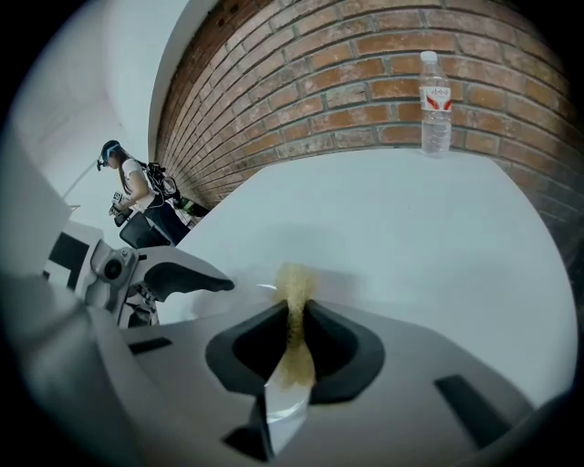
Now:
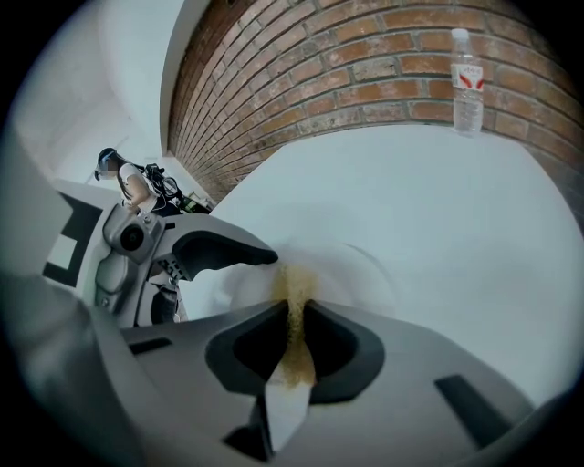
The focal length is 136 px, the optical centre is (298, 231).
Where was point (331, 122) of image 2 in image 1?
[306, 148]
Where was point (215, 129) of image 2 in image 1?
[200, 147]
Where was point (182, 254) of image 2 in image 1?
[152, 281]
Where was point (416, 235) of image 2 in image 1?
[358, 269]
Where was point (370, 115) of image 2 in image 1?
[341, 141]
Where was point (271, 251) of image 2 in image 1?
[228, 280]
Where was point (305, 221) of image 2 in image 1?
[264, 250]
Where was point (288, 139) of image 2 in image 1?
[268, 161]
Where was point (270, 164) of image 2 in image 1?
[247, 187]
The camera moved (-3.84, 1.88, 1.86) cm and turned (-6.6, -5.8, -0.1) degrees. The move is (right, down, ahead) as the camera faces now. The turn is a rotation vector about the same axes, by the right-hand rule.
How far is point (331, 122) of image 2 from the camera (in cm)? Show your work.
Match in image 1: (306, 148)
Lens distortion: too large to triangulate
Depth by eye ≈ 37.1 cm
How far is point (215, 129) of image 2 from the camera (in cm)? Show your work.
Match in image 1: (200, 147)
Lens distortion: too large to triangulate
Depth by eye ≈ 66.3 cm
